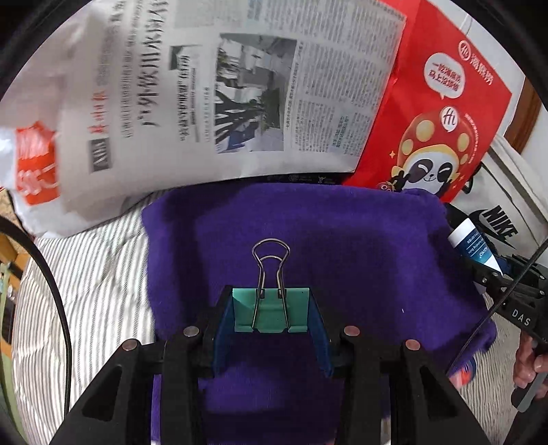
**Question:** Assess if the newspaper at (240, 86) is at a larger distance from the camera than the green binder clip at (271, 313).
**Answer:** yes

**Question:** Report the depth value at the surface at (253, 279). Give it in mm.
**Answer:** roughly 168 millimeters

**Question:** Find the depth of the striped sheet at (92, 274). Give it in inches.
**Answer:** roughly 5.9 inches

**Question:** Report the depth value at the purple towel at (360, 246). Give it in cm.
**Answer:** roughly 20.3 centimeters

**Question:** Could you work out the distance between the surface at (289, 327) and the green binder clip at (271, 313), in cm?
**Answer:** roughly 1.3 centimeters

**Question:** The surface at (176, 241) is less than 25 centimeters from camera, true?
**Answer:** yes

